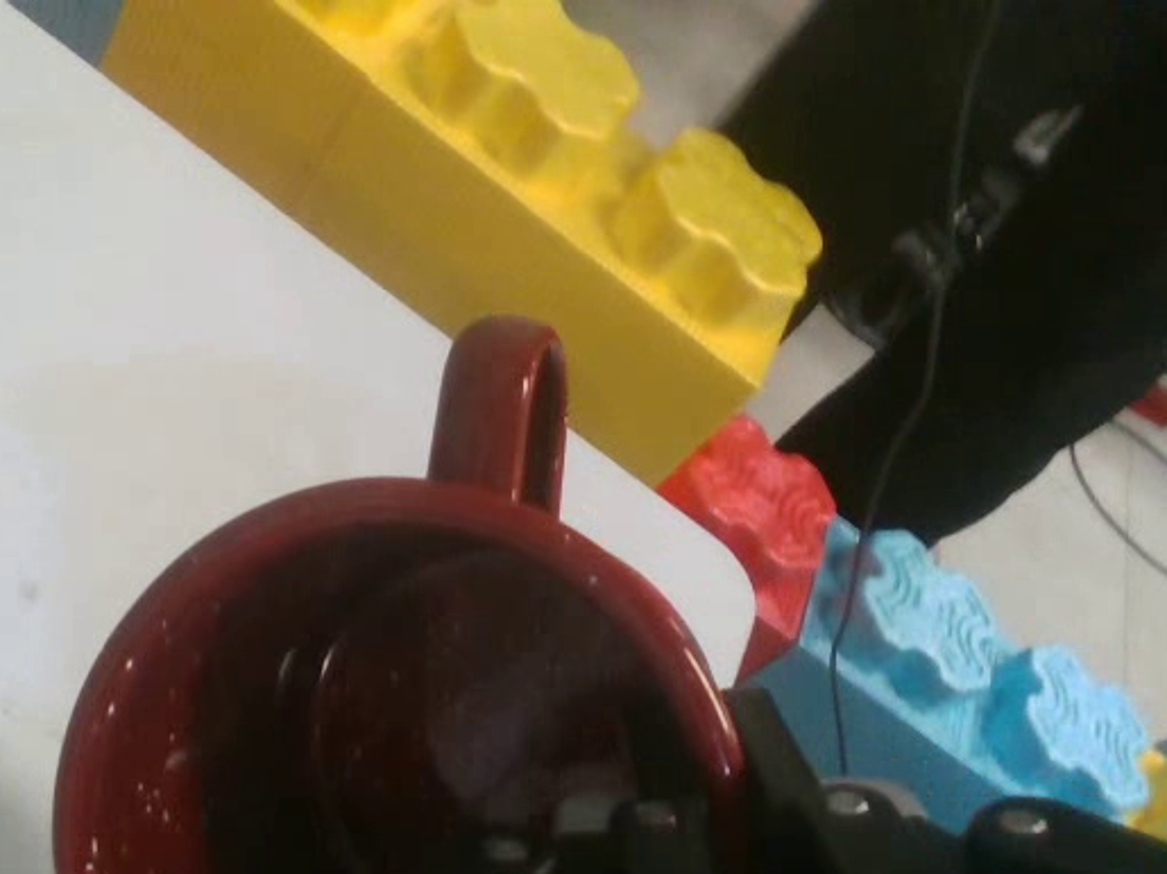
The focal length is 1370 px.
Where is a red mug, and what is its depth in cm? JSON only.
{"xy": [381, 669], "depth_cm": 22.8}
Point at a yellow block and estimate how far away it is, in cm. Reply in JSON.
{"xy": [447, 136], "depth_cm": 81.6}
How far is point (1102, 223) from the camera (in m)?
0.904
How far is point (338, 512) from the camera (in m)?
0.173
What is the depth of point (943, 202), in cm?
91.5
